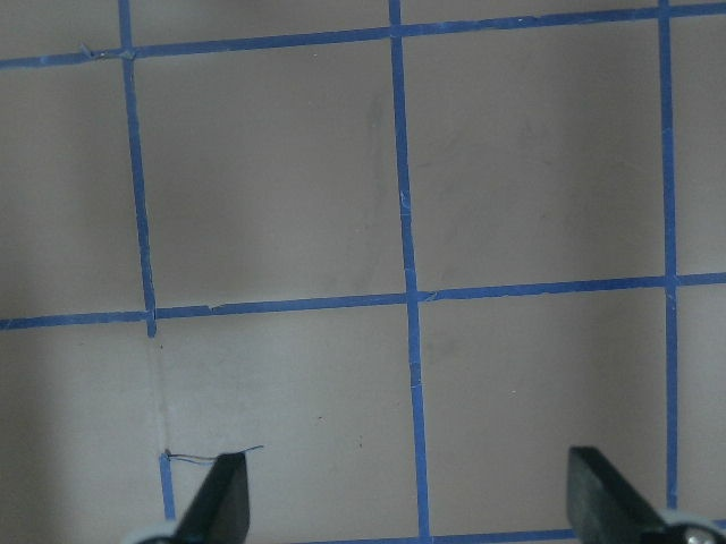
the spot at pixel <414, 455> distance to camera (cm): 50
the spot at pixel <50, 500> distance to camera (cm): 51
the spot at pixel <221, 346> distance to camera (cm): 50
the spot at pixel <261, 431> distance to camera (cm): 50
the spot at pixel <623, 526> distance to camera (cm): 11
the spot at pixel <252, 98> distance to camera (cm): 48
